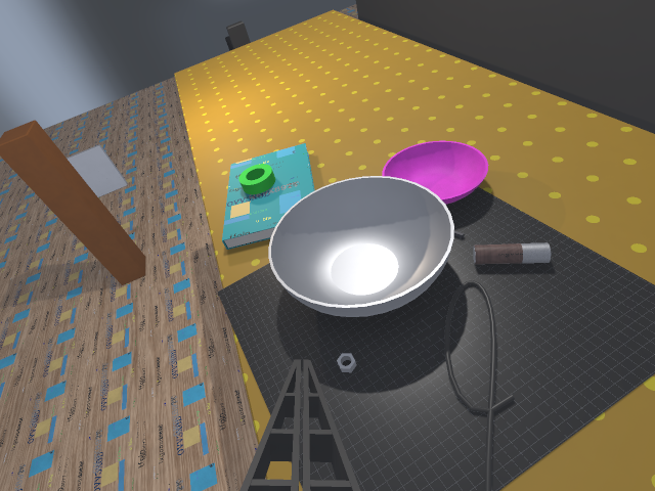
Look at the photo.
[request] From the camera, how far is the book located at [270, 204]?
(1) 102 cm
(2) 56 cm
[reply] (2)
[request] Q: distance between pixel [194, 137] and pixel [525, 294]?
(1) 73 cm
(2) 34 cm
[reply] (1)
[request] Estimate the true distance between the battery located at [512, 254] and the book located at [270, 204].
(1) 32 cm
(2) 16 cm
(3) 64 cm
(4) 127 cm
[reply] (1)
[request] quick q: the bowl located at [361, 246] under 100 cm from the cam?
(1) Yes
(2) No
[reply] (1)
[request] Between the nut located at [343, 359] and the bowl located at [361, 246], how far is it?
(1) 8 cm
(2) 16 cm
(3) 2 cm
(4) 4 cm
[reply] (2)
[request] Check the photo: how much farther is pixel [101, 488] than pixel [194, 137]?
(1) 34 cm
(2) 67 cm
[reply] (1)
